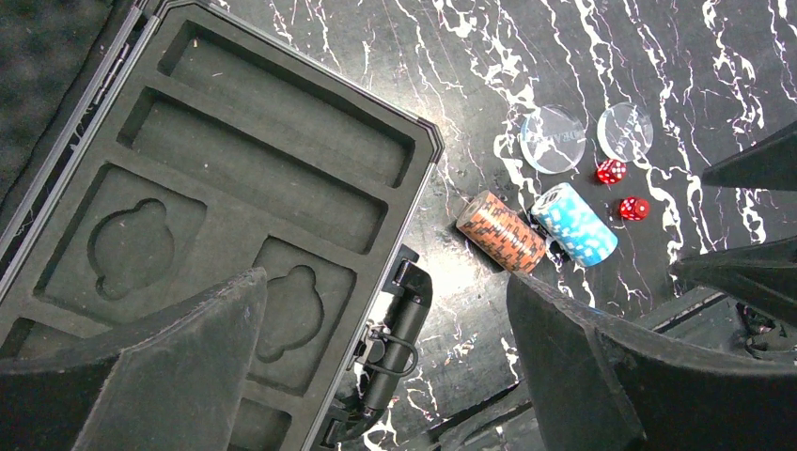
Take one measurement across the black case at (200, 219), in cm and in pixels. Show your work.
True size ≈ 21.6 cm
Edge pixels: (50, 153), (374, 297)
Size in pixels = √((374 − 50)² + (297 − 153)²) = 355 px
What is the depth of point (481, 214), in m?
0.32
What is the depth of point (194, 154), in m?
0.28
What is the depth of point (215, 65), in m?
0.28
